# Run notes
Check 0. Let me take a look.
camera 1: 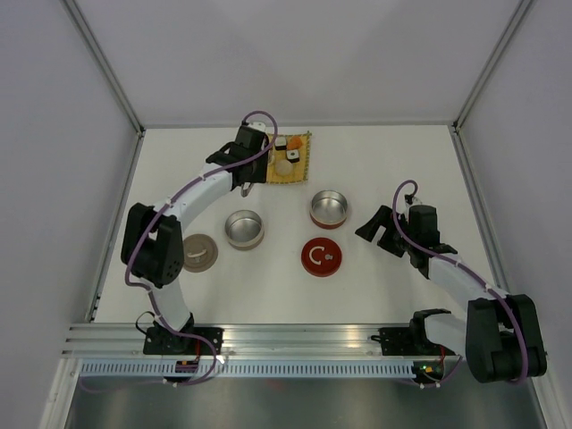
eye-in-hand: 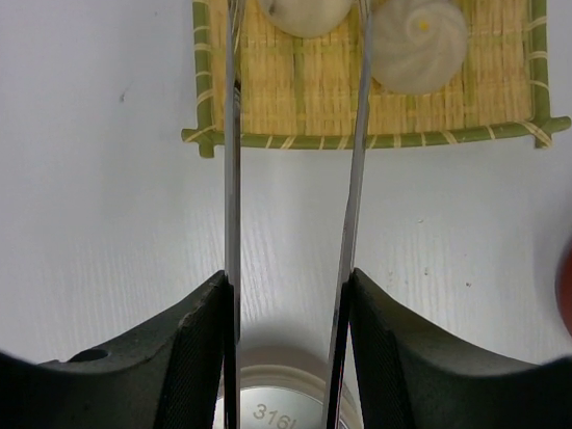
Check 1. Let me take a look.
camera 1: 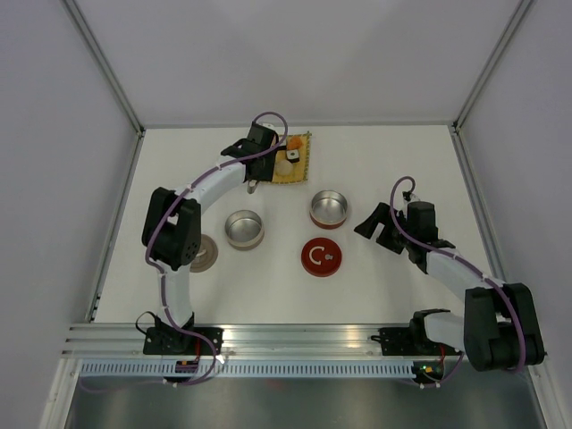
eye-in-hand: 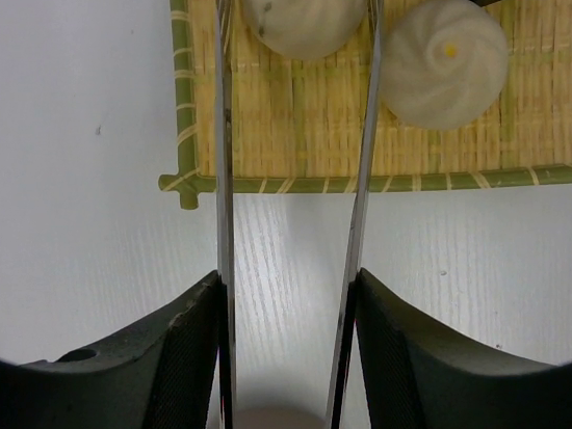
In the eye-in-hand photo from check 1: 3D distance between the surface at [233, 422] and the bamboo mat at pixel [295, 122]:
181 mm
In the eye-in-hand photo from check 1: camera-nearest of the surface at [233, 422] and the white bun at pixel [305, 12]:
the white bun at pixel [305, 12]
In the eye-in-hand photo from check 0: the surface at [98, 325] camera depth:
285 mm
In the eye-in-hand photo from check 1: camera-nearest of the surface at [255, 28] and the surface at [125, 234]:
the surface at [255, 28]
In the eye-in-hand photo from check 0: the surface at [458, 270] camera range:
268 mm
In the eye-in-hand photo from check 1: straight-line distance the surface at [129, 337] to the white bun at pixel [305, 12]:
156 mm
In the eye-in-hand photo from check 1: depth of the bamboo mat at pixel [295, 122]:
215 mm
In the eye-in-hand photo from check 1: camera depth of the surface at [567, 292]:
219 mm
